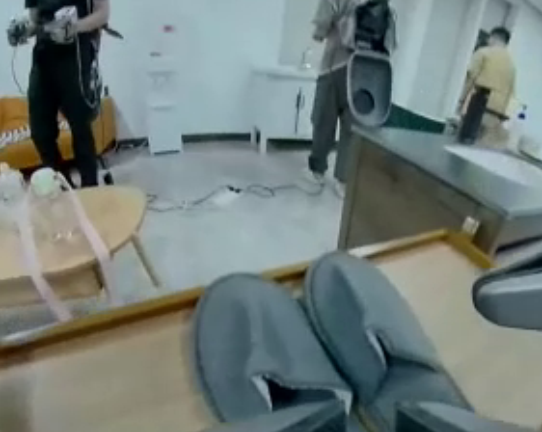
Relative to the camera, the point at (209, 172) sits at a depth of 8 ft.
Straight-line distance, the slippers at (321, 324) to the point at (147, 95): 9 ft.
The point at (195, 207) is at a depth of 6 ft.
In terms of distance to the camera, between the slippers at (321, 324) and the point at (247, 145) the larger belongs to the point at (247, 145).
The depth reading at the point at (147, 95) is 8 ft.
